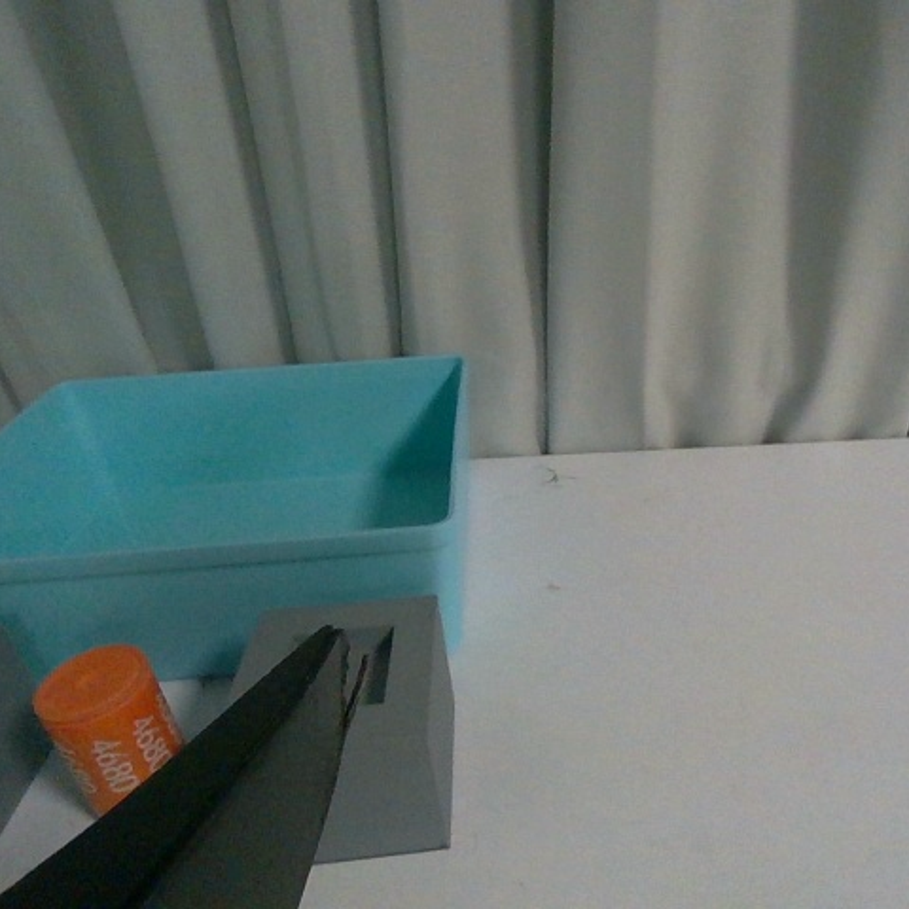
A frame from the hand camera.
Operator: Tell me whether the jaws would still fall short of the orange cylinder once pushed 30 centimeters along their axis.
Robot: nope
Operator: What planar move lines the claw up with the orange cylinder, no forward motion? (Unit: cm)
Robot: left: 21.0 / down: 18.4
